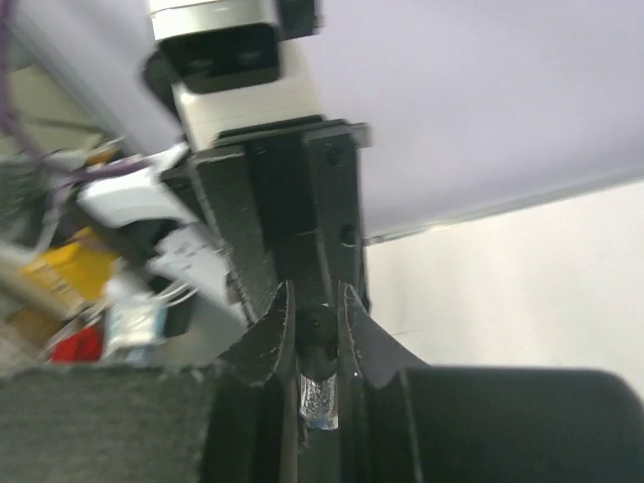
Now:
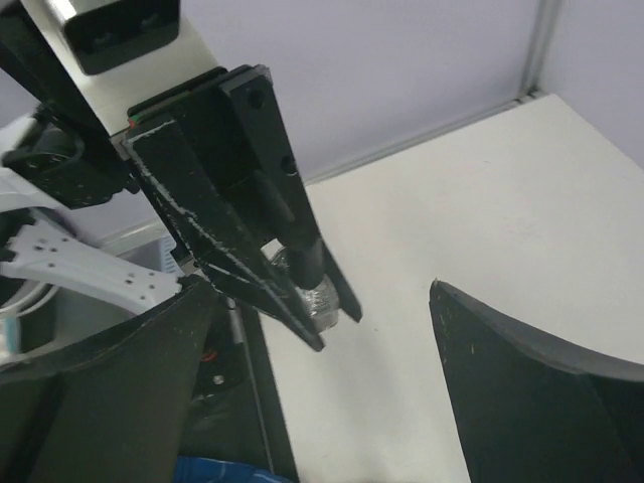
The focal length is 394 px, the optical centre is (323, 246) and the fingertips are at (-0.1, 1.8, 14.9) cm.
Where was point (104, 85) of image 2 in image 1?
[205, 104]
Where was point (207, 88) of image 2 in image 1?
[293, 132]
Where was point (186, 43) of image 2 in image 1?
[290, 86]
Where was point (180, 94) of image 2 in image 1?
[269, 131]
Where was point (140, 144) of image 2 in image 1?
[203, 167]
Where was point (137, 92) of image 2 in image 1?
[233, 118]
